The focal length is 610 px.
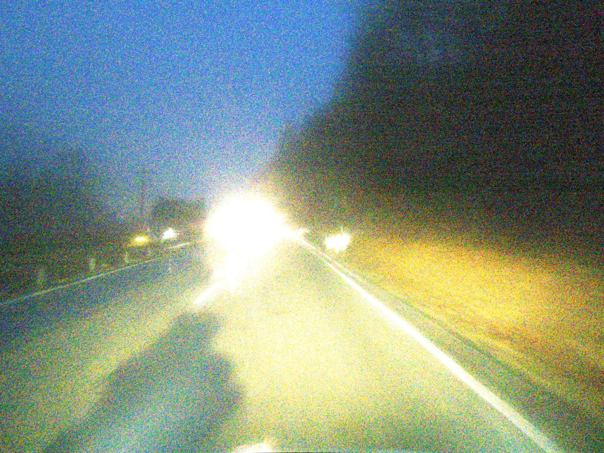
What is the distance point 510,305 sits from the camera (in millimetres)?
9475

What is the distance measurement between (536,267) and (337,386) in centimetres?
591

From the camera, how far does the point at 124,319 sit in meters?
9.59

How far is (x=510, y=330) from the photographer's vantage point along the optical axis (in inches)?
327

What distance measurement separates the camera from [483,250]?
547 inches

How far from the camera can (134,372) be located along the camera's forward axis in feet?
21.6

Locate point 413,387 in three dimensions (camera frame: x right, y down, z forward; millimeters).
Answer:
(1135, 1553, 6186)

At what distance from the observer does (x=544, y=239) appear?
11593mm

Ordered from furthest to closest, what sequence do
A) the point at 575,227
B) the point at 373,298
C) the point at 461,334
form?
the point at 373,298, the point at 575,227, the point at 461,334

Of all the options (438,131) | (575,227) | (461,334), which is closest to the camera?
(461,334)

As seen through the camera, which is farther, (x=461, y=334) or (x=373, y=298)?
(x=373, y=298)

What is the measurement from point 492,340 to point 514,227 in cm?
685

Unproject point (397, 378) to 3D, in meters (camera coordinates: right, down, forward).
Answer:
(0.99, 1.50, 6.36)

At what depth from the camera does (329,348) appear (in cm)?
761

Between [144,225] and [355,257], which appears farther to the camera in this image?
[144,225]

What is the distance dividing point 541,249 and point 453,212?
1016 centimetres

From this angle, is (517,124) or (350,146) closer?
(517,124)

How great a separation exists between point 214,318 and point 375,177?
32.3m

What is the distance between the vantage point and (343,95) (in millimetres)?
40040

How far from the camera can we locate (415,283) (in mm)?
14576

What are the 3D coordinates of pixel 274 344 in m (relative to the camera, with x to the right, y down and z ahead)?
(-0.36, 1.47, 7.98)

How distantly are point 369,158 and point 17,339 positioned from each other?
3944 centimetres

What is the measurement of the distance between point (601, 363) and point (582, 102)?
38.5 feet
